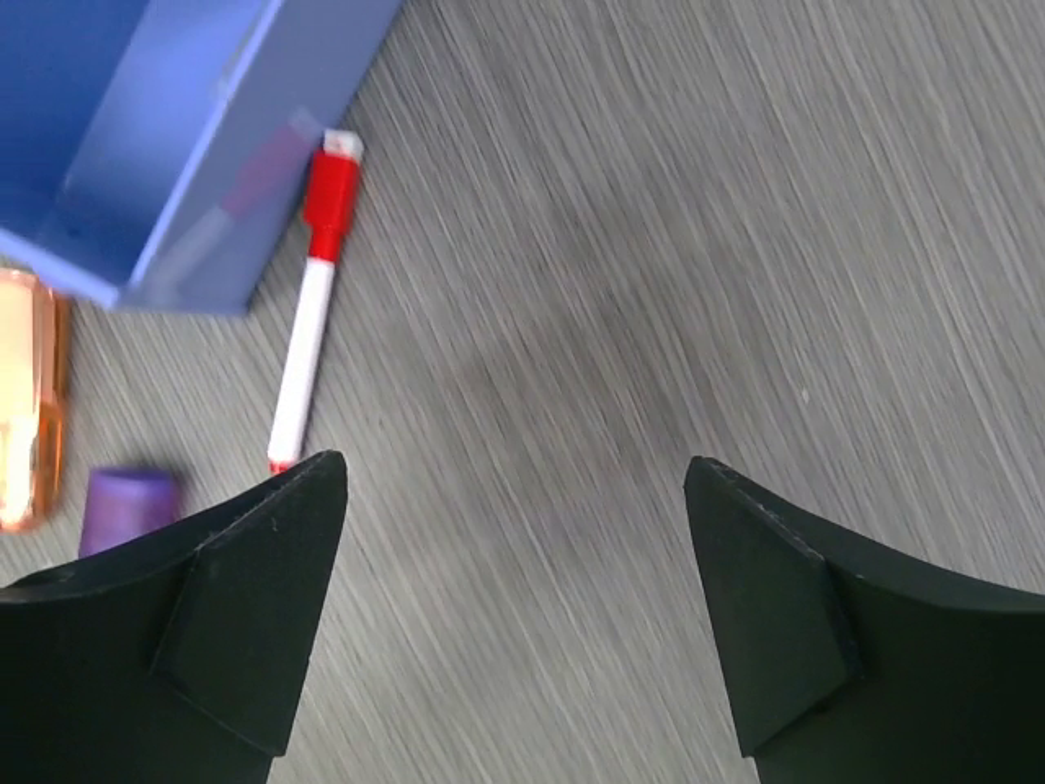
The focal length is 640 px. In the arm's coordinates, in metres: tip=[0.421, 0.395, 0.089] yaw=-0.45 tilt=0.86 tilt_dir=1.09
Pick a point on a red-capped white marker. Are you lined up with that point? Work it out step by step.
Red-capped white marker: pixel (335, 164)
Going straight down, the gripper lands at: (510, 441)
Gap right in the image ≈ -0.056 m
Gap up in the image ≈ 0.088 m
Image right, in the arm's axes = (cos(yaw), sin(yaw)) = (cos(-0.45), sin(-0.45)) = (0.900, -0.435)
Image up, in the arm's axes = (-sin(yaw), cos(yaw)) = (0.435, 0.900)
Move = gap right × image right + gap up × image up = -0.056 × (0.900, -0.435) + 0.088 × (0.435, 0.900) = (-0.012, 0.104) m
Target = tip + move = (0.421, 0.395) + (-0.012, 0.104) = (0.409, 0.499) m
Distance to move = √((-0.012)² + 0.104²) = 0.105 m
Lined up (within 0.02 m)? 0.105 ≥ 0.02, so no
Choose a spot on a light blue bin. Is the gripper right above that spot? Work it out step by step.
Light blue bin: pixel (165, 121)
Going straight down, the gripper lands at: (510, 441)
Gap right in the image ≈ -0.114 m
Gap up in the image ≈ 0.105 m
Image right, in the arm's axes = (cos(yaw), sin(yaw)) = (cos(-0.45), sin(-0.45)) = (0.900, -0.435)
Image up, in the arm's axes = (-sin(yaw), cos(yaw)) = (0.435, 0.900)
Move = gap right × image right + gap up × image up = -0.114 × (0.900, -0.435) + 0.105 × (0.435, 0.900) = (-0.057, 0.144) m
Target = tip + move = (0.421, 0.395) + (-0.057, 0.144) = (0.364, 0.539) m
Distance to move = √((-0.057)² + 0.144²) = 0.155 m
Lined up (within 0.02 m)? 0.155 ≥ 0.02, so no
